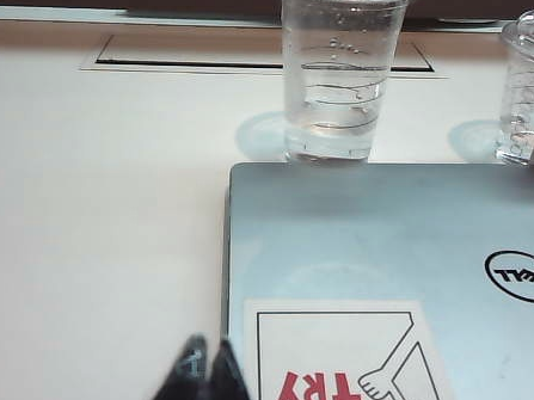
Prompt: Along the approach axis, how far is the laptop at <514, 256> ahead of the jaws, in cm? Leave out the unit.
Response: 18.0

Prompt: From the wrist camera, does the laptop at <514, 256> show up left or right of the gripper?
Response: right

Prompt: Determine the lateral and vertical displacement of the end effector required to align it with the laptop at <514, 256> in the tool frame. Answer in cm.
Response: 15.2 right, 13.1 down

